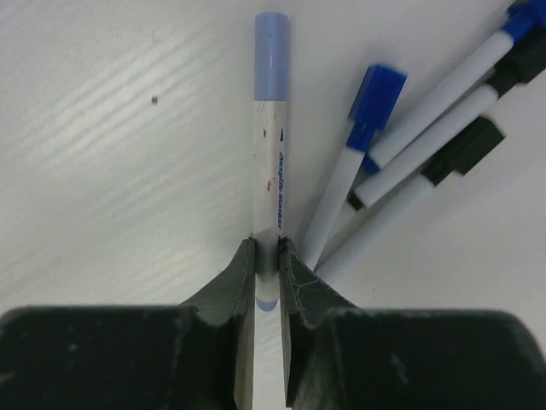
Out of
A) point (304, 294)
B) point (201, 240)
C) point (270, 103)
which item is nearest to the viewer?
point (304, 294)

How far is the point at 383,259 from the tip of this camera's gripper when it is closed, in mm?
56

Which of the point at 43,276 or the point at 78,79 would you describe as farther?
the point at 43,276

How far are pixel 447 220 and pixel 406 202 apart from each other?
26mm

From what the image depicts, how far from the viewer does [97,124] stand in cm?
13.1

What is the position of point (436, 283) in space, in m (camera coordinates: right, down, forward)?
(0.081, 0.038, 0.164)

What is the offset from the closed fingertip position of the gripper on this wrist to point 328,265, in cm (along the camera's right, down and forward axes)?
(2.7, 1.1, 0.5)

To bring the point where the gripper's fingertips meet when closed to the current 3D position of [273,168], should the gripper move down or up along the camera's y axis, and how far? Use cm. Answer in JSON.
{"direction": "up", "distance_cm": 3.1}

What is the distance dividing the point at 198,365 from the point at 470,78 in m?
0.143

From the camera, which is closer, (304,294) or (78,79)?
(304,294)

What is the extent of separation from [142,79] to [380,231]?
0.118m

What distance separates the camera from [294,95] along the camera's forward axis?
0.436ft

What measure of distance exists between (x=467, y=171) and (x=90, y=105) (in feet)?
0.505

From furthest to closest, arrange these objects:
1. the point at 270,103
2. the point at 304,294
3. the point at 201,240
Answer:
the point at 201,240 > the point at 270,103 > the point at 304,294

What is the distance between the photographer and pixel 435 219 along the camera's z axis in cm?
15.4

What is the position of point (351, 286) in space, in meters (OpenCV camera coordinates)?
(0.038, 0.039, 0.161)

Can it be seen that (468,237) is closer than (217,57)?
No

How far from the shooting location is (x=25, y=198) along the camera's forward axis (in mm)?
138

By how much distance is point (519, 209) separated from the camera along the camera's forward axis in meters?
0.156

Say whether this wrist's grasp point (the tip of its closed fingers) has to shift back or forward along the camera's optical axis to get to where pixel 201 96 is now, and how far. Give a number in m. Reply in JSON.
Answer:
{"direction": "back", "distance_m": 0.019}

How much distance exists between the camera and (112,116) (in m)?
0.131

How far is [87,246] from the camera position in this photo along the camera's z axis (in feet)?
0.480

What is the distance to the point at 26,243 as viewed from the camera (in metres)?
0.144

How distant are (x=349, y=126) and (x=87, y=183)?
11.2 centimetres

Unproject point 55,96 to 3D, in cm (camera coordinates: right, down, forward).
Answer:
(-8.4, -4.2, 12.7)

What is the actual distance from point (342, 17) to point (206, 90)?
59 mm

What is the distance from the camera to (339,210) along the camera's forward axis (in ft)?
0.473
